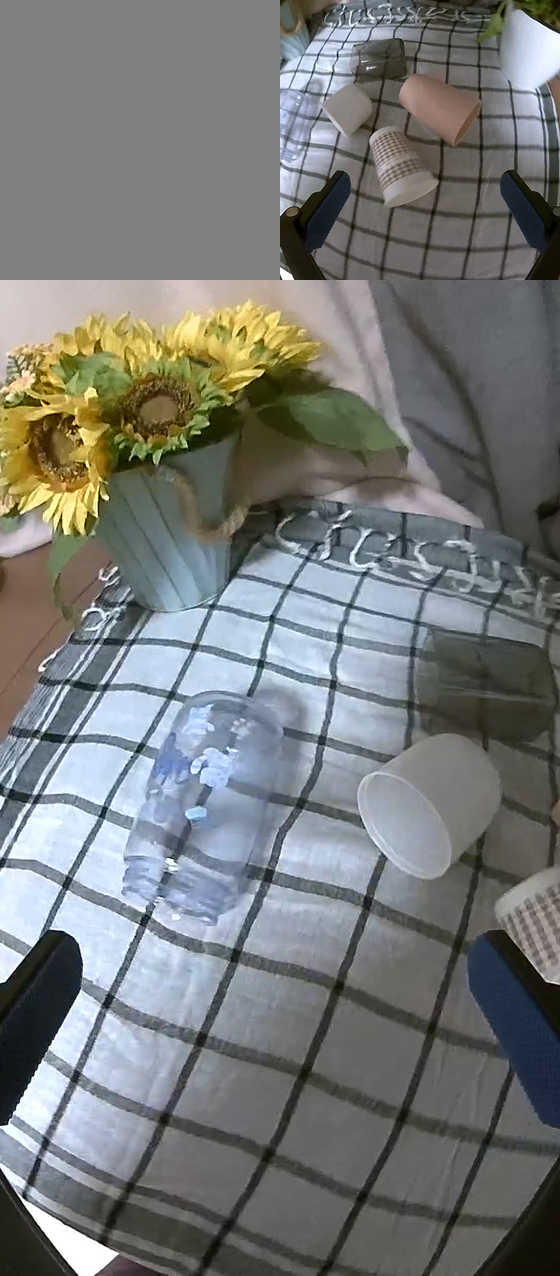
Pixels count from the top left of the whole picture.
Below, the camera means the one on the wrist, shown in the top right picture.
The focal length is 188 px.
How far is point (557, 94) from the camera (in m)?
0.320
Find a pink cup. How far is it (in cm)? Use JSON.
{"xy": [441, 107], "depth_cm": 24.3}
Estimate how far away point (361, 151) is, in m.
0.281
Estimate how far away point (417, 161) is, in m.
0.222
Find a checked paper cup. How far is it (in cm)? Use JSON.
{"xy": [401, 168], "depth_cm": 20.8}
